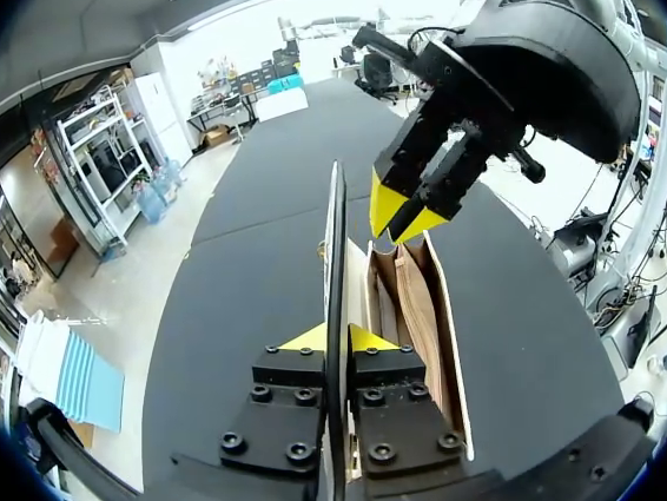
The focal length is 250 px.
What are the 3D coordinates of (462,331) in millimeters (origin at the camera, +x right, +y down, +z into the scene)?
(160, 103, 270)

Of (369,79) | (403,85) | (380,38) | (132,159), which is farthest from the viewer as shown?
(403,85)

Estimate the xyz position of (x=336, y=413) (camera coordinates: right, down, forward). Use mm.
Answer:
(1, 58, 75)

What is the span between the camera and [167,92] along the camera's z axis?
344.4 cm

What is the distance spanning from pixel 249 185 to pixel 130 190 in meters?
3.63

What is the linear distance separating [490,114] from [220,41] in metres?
5.92

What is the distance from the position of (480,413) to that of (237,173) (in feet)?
2.87

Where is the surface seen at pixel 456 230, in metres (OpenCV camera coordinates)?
(0.209, -0.032, 0.388)

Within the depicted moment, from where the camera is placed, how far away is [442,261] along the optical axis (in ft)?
1.16

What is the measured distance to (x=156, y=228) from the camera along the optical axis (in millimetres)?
2496

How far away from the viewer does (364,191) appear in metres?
0.53

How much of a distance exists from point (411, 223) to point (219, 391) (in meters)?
0.32

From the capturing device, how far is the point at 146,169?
9.457 ft

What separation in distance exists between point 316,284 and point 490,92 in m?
0.34

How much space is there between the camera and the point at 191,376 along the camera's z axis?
0.30 metres

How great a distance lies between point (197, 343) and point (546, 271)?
56.2cm

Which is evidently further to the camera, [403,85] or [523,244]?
[403,85]

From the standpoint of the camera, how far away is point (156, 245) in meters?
2.21

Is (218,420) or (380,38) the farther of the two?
(218,420)

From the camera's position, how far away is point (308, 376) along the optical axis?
0.08m

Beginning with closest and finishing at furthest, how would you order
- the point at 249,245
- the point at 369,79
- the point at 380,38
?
the point at 380,38
the point at 249,245
the point at 369,79

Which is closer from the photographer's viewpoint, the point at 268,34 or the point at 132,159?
the point at 132,159

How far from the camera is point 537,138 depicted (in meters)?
2.05
